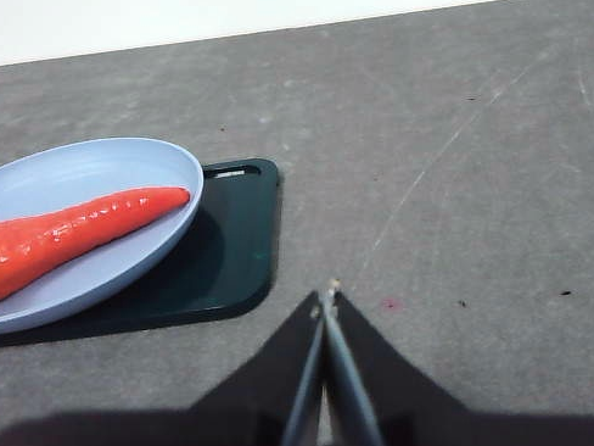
1. Which lies at the greater depth: the plate at pixel 158,159 or the carrot at pixel 61,235?
The plate.
2. What distance separates the tray at pixel 236,256 from the camera? Say it as you would aloud.
Thirty-four centimetres.
3. From where the camera stands, is the surface at 27,59 or the surface at 328,173 closer?
The surface at 328,173.
